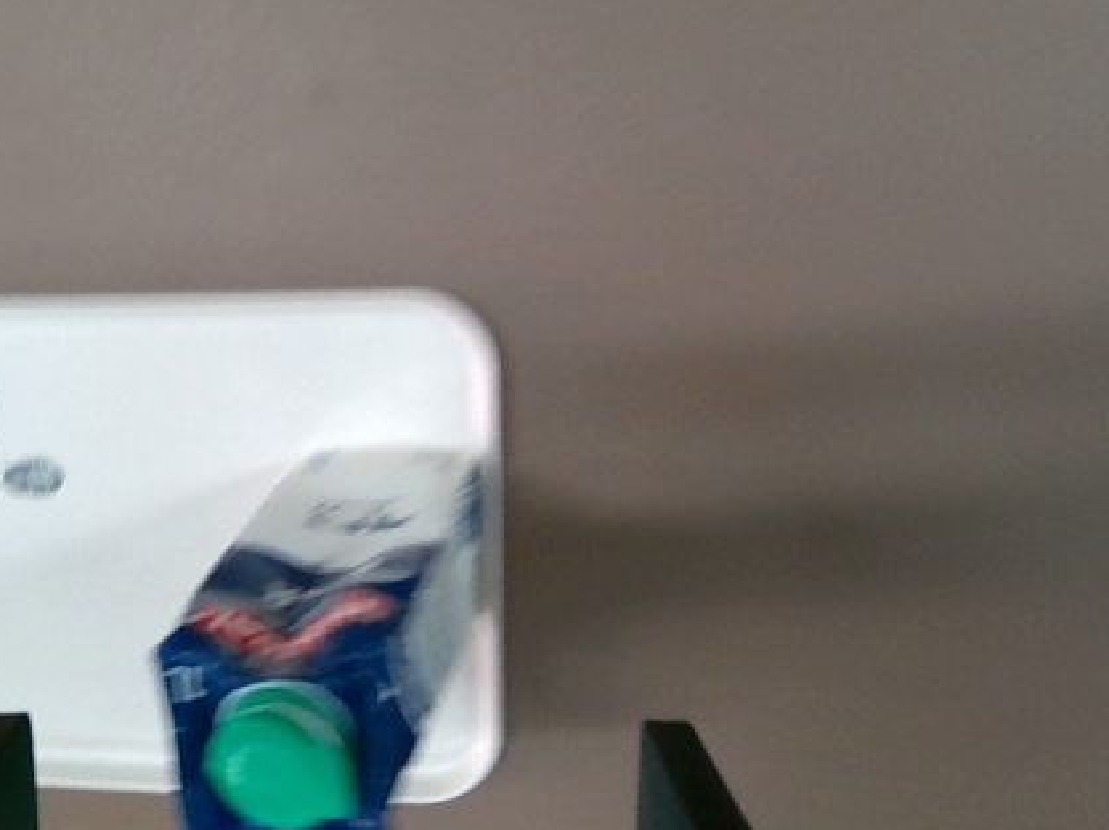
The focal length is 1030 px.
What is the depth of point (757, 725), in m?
0.424
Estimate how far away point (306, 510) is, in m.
0.349
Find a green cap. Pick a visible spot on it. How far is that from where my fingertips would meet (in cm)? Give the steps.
Where the fingertips would meet: at (347, 746), depth ≈ 16.4 cm
Green cap: at (277, 759), depth ≈ 22.6 cm
Ahead = object depth − fingertip depth = 22.6 − 16.4 = 6.2 cm
Right of the fingertips ≈ -2.0 cm
Down from the fingertips ≈ 2.6 cm
Distance = √(ahead² + right² + down²) = √(6.2² + (-2.0)² + 2.6²) = 7.0 cm
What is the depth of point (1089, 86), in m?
0.367
